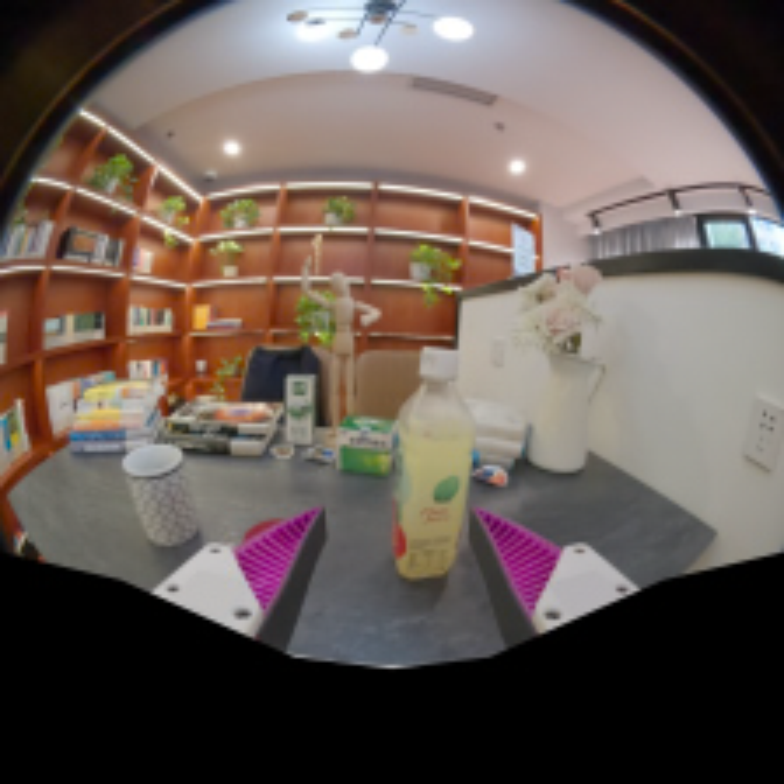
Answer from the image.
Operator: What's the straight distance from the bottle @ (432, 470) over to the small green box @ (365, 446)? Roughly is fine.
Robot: approximately 26 centimetres
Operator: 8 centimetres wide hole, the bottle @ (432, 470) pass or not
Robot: yes
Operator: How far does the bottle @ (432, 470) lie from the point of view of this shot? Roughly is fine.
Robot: approximately 23 centimetres
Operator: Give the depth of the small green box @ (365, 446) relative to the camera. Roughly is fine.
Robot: approximately 48 centimetres
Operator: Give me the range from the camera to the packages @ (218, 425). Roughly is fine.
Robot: approximately 52 centimetres
